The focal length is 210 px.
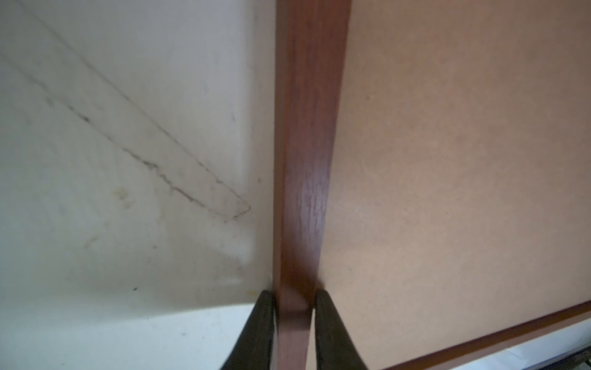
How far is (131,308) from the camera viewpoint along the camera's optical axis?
81 mm

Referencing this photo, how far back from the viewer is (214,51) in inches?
2.15

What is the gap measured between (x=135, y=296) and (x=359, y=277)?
9.4 cm

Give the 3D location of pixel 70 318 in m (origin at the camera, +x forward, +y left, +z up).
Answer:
(0.076, 0.084, -0.046)

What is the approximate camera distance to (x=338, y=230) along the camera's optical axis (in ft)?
0.270

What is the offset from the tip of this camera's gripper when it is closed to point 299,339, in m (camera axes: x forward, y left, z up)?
(0.001, -0.003, -0.015)

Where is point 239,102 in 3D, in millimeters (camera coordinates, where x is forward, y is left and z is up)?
(61, 16, 23)

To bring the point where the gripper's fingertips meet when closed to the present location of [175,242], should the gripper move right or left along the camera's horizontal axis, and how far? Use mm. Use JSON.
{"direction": "left", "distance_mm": 42}

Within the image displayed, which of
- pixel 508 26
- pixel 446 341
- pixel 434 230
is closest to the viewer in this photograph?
pixel 508 26

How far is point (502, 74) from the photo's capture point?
0.232 ft

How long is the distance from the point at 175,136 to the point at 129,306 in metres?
0.068

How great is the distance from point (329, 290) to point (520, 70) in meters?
0.107

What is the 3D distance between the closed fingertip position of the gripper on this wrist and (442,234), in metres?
0.077

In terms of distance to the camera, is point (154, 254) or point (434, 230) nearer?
point (154, 254)

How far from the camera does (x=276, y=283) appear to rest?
85 millimetres

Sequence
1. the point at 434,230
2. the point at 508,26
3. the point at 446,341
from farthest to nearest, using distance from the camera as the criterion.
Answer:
1. the point at 446,341
2. the point at 434,230
3. the point at 508,26

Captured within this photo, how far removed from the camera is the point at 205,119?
6.1 cm

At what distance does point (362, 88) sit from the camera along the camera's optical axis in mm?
62

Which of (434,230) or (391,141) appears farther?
(434,230)

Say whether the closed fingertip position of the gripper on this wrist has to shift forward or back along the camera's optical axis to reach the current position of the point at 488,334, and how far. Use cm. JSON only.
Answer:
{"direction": "forward", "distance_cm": 7.2}

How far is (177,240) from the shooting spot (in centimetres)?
7.4

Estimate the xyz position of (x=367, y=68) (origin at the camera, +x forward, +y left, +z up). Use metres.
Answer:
(0.060, -0.021, 0.032)

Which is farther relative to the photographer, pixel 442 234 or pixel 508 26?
pixel 442 234

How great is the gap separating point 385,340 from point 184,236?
5.20 inches

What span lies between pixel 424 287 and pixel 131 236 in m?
0.139

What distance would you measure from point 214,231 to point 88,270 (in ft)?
0.142

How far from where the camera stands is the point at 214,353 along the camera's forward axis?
0.342 ft
